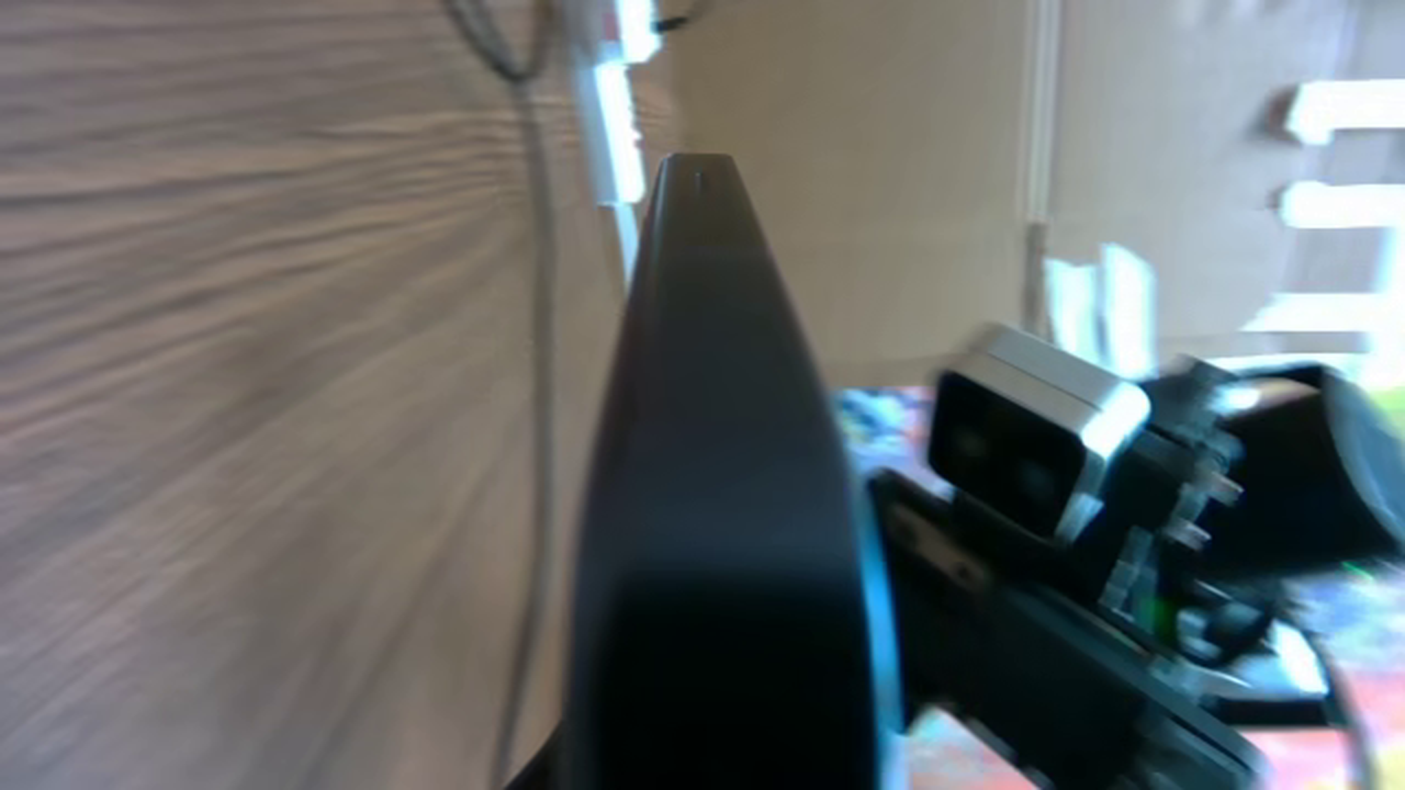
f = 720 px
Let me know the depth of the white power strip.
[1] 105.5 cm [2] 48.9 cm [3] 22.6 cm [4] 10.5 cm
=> 2
